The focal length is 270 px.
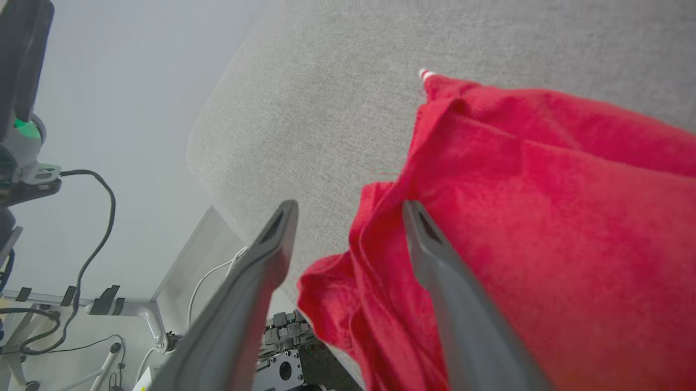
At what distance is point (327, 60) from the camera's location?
0.264 m

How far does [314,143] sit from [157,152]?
0.657 m

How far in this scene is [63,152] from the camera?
588 mm

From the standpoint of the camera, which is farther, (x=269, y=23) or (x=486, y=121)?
(x=269, y=23)

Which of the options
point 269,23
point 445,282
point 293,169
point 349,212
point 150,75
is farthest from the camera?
point 150,75

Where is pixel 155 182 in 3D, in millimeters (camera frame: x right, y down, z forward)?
(-541, -27, 740)

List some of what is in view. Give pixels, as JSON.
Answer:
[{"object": "red cloth", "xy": [544, 216]}]

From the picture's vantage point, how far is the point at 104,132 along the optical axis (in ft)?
1.988

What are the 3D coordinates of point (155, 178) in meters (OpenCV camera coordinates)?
(-0.535, -0.037, 0.732)

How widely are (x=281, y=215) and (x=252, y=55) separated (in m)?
0.385

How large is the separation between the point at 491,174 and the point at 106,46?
28.85 inches

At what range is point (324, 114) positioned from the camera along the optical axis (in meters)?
0.237

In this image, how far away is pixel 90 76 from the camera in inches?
20.83

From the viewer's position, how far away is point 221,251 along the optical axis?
927 millimetres

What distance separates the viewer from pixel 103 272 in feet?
2.743

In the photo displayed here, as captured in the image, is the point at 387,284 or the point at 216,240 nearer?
the point at 387,284

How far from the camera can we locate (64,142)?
0.578 meters

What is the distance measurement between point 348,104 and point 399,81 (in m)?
0.046
